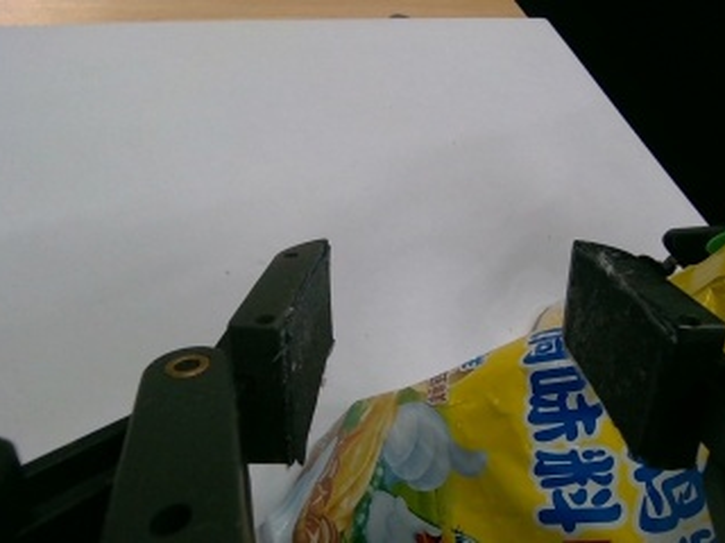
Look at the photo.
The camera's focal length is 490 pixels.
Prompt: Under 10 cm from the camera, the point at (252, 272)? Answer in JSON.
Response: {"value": false}

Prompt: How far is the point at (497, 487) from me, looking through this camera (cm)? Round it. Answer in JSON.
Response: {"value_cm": 12}

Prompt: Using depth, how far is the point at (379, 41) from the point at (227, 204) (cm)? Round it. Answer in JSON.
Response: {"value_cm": 22}

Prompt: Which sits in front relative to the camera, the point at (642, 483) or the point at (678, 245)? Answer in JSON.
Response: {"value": "point at (642, 483)"}

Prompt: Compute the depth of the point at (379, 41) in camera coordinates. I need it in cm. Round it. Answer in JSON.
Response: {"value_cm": 40}

